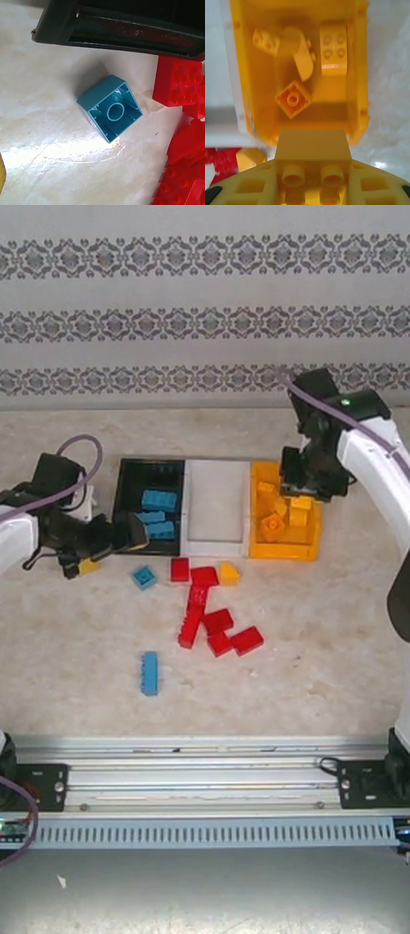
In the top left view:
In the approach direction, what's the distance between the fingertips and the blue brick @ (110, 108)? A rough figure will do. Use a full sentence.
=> In the pointing direction, the distance still to close between the jaws and the blue brick @ (110, 108) is 7 centimeters.
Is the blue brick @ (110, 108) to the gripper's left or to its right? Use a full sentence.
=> With respect to the fingers, the blue brick @ (110, 108) is located on the left.
